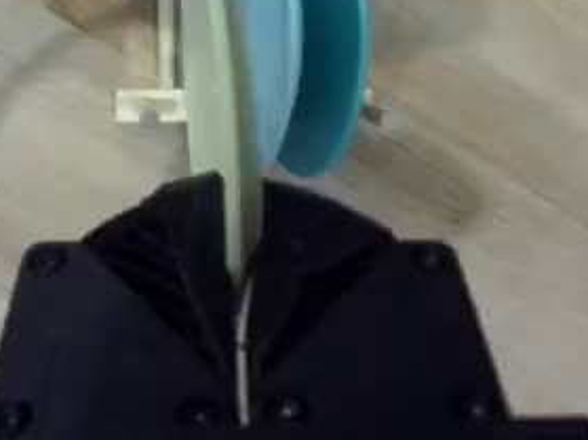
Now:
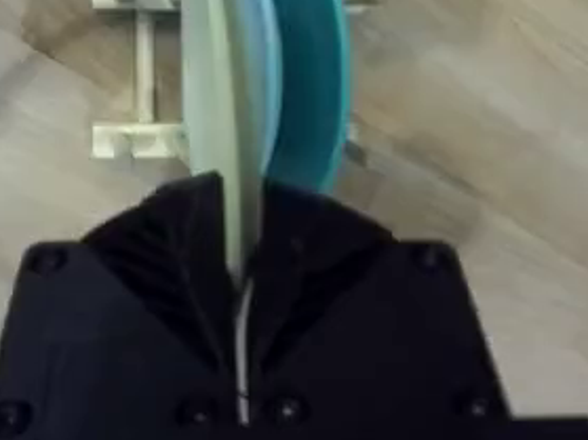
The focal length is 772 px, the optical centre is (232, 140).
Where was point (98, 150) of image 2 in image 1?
[121, 115]
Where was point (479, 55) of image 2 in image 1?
[489, 24]
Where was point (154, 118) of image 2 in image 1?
[176, 85]
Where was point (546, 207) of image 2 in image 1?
[556, 172]
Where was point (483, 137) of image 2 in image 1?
[494, 104]
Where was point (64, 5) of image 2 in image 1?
out of view
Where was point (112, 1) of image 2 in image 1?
out of view
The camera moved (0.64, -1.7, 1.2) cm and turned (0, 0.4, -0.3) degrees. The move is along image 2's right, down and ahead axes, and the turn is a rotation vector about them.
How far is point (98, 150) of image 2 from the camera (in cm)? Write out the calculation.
Match in image 1: (121, 115)
Lens distortion: small
With the camera's turn undone = (121, 115) rotated by (0, -0.4, 0.3) degrees = (116, 114)
Disparity in y = 114 - 150 = -36 px
Pixels from centre = 114 - 140 = -26 px
Depth = (focal length * move down - pixels from centre * move ahead) / disparity = (772 * (-1.7) - (-26) * 1.2) / (-36) = (-1312.4 - (-31.2)) / (-36) = -1281.2 / (-36) = 35.6 cm
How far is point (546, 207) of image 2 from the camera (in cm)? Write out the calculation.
Match in image 1: (556, 172)
Lens distortion: small
With the camera's turn undone = (556, 172) rotated by (0, -0.4, 0.3) degrees = (550, 174)
Disparity in y = 174 - 207 = -33 px
Pixels from centre = 174 - 140 = 34 px
Depth = (focal length * move down - pixels from centre * move ahead) / disparity = (772 * (-1.7) - 34 * 1.2) / (-33) = (-1312.4 - 40.8) / (-33) = -1353.2 / (-33) = 41.0 cm
